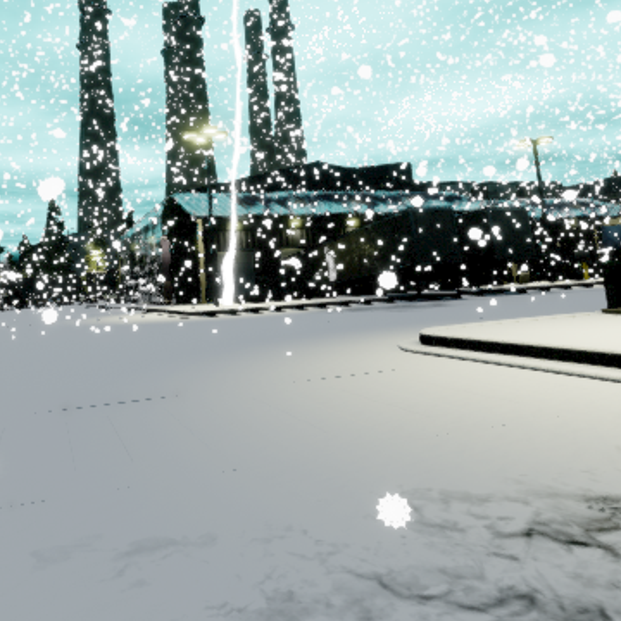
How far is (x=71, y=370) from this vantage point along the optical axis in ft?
31.6

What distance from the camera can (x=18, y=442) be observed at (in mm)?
4934

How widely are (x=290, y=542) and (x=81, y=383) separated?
6018 millimetres

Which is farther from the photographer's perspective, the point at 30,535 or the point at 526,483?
the point at 526,483

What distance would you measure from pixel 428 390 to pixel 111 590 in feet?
15.6

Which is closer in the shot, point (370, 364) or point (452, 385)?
point (452, 385)

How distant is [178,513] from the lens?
3.41 meters

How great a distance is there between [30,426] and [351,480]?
139 inches

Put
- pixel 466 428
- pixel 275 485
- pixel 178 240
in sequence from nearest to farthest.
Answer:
1. pixel 275 485
2. pixel 466 428
3. pixel 178 240

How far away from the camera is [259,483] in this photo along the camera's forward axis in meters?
3.88

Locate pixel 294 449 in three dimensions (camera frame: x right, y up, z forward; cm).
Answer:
(-18, -104, 461)

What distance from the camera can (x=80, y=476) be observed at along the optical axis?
4035 millimetres

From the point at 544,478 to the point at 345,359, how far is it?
226 inches

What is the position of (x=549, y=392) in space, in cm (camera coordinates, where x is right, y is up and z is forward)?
(241, -77, 655)

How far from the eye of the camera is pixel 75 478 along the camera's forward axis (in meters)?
4.00

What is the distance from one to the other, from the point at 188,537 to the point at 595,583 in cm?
184

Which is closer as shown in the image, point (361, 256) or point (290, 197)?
point (361, 256)

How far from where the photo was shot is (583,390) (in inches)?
261

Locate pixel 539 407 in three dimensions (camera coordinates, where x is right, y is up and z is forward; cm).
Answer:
(205, -83, 585)

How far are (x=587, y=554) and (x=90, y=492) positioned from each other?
2784 millimetres

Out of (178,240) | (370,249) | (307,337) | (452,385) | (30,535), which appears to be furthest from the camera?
(178,240)

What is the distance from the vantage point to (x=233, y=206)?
118 feet

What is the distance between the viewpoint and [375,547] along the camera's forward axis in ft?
9.87
